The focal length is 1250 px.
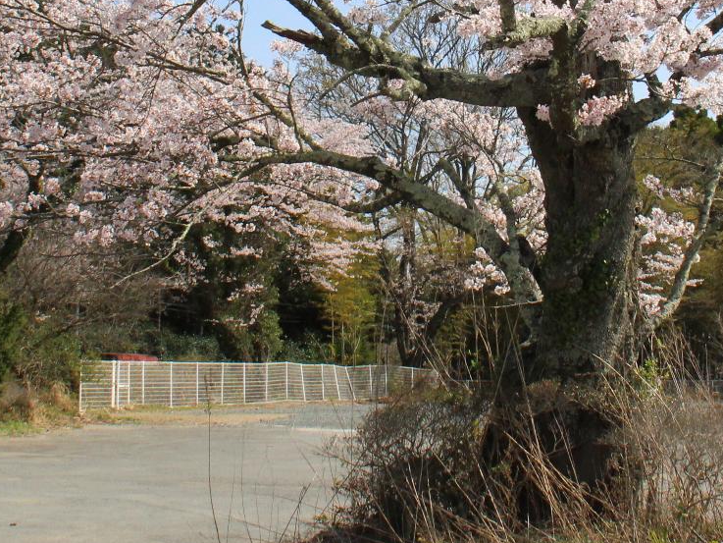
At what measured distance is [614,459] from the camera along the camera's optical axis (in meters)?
7.10

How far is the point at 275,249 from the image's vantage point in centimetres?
3466

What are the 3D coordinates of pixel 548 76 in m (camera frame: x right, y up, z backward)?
(1.14, 1.18, -7.50)

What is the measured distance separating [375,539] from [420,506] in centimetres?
36

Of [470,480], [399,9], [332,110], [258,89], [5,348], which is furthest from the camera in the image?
[332,110]

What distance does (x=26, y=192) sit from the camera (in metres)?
18.4

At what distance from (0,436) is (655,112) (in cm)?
1785

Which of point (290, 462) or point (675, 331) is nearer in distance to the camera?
point (675, 331)

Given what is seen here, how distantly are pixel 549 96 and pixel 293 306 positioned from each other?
113ft

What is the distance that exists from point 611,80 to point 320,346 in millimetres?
33421

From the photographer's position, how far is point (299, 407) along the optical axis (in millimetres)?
34621

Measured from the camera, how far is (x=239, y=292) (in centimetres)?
3587

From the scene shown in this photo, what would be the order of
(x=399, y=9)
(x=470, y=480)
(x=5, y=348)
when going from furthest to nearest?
1. (x=5, y=348)
2. (x=399, y=9)
3. (x=470, y=480)

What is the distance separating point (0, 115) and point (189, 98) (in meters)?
5.79

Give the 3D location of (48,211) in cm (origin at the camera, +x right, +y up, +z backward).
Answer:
(-471, 91, -1876)

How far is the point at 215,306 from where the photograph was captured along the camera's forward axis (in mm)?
36444

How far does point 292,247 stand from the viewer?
34.2 meters

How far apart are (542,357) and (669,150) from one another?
2276cm

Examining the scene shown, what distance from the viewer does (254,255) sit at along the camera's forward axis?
113ft

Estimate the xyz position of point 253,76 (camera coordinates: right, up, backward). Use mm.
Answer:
(-909, 1648, -10412)

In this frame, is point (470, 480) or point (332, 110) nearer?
point (470, 480)

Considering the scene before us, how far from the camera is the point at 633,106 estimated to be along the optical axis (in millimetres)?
7486

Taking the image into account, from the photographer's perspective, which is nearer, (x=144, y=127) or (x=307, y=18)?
(x=307, y=18)
